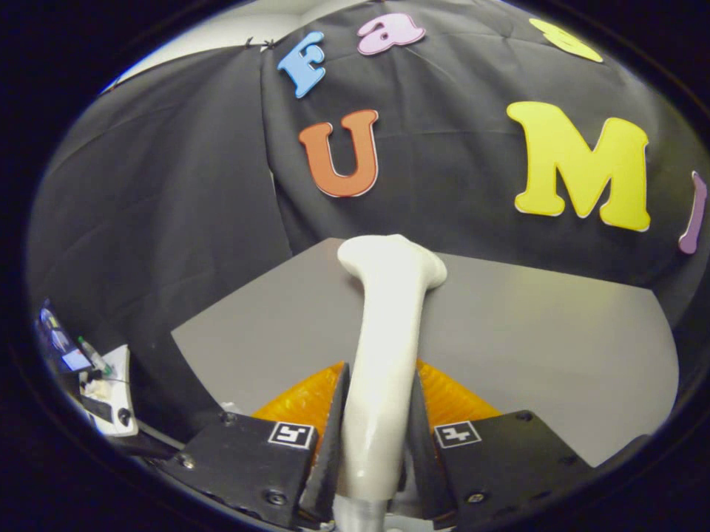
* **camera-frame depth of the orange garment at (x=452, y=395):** 0.091 meters
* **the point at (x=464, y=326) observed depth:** 0.180 meters
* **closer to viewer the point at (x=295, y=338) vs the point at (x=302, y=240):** The point at (x=295, y=338)
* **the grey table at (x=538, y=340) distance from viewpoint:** 0.142 meters
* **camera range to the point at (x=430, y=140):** 0.465 meters
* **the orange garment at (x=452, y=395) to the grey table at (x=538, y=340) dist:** 0.115 meters
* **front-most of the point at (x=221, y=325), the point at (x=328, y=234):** The point at (x=221, y=325)
